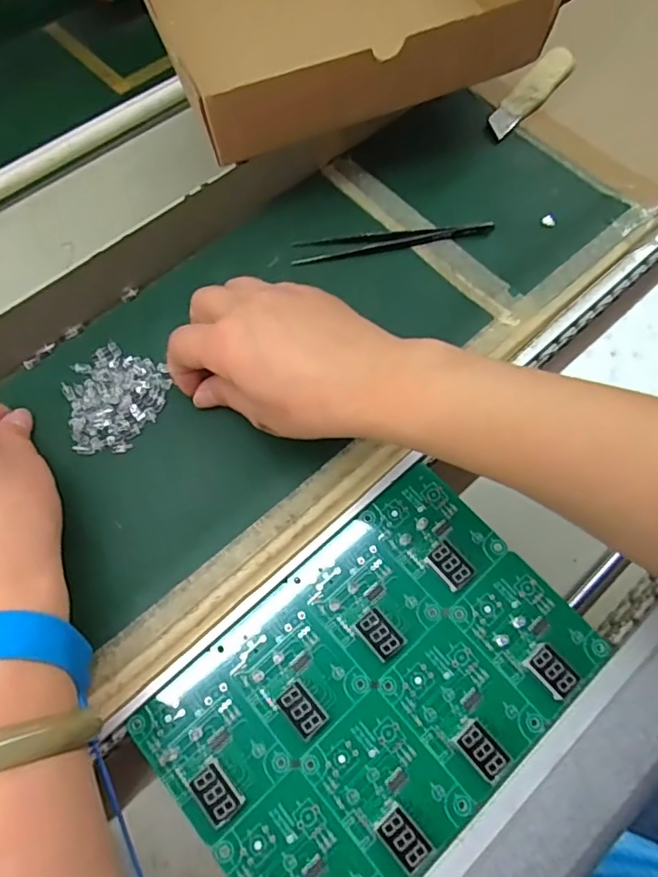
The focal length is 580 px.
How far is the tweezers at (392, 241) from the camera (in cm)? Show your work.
Edge pixels: (291, 261), (495, 226)
True size across the view ≈ 13.7 cm
Size in the image = √((495 − 291)² + (261 − 226)²) = 207 px
Depth = focal length × true size / size in the image = 580 × 13.7 / 207 = 38.4 cm
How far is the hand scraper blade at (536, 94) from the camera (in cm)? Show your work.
Edge pixels: (569, 50), (491, 133)
True size across the view ≈ 8.5 cm
Size in the image = √((569 − 491)² + (133 − 50)²) = 114 px
Depth = focal length × true size / size in the image = 580 × 8.5 / 114 = 43.2 cm
